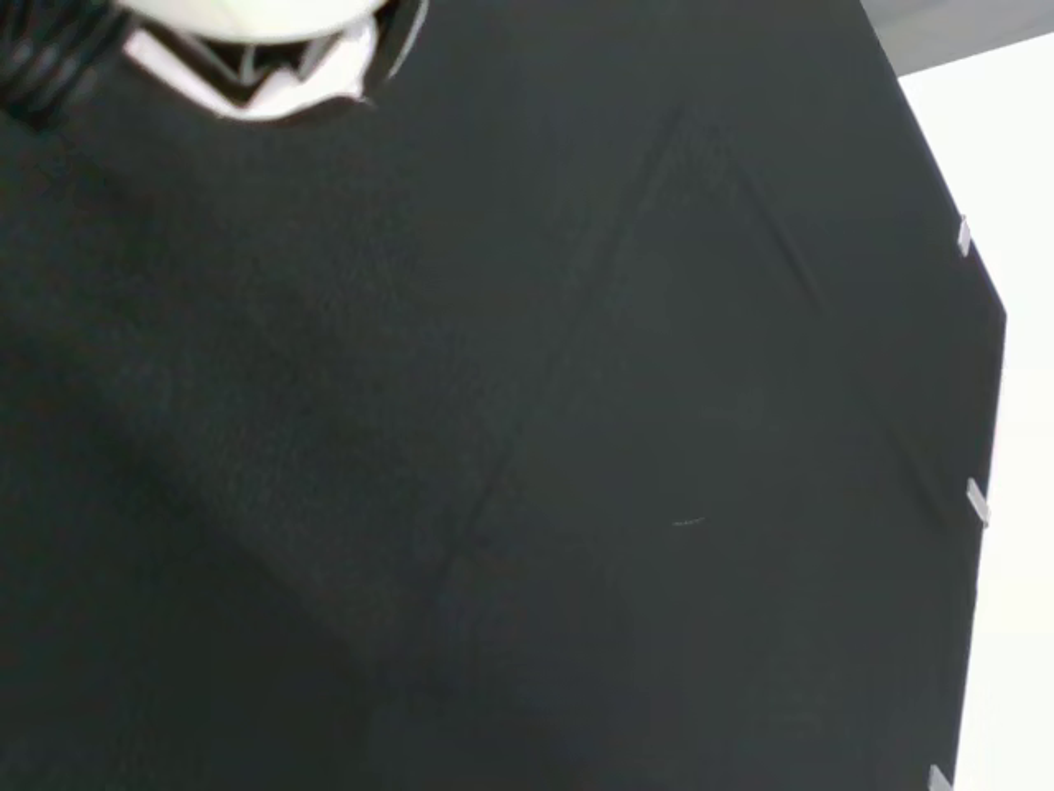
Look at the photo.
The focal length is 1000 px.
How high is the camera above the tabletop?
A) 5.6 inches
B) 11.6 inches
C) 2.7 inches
B
